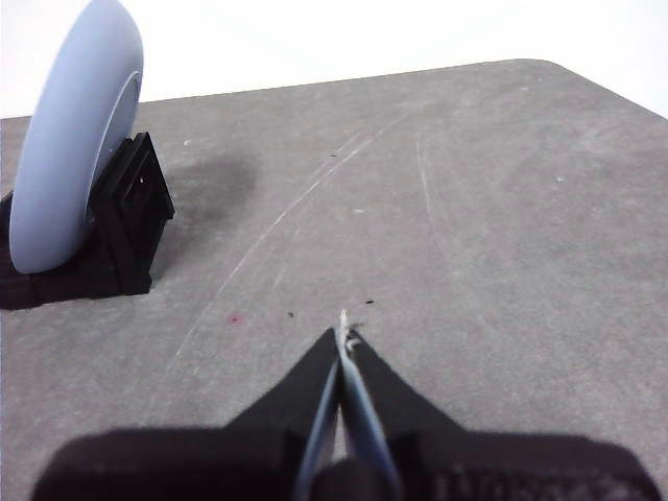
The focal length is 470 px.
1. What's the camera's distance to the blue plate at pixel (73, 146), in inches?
10.1 inches
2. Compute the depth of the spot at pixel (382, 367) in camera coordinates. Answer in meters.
0.104 meters
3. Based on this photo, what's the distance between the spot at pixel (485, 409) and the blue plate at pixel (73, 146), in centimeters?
25.9 centimeters
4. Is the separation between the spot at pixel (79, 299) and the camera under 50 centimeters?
yes
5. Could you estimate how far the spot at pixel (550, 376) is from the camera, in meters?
0.254 meters
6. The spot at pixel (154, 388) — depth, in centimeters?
26.6 centimeters
